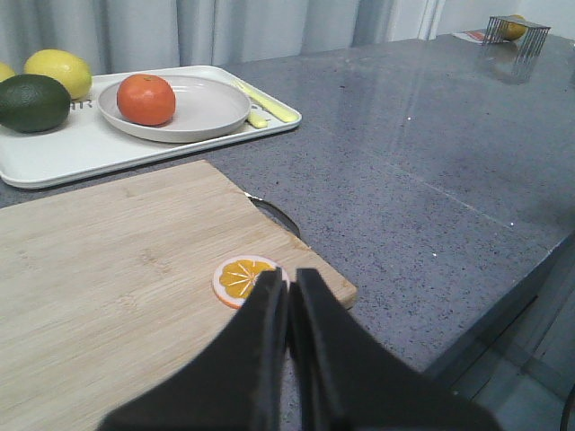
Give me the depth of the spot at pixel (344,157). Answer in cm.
Looks like 57 cm.
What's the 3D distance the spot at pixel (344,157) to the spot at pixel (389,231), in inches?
That's roughly 6 in.
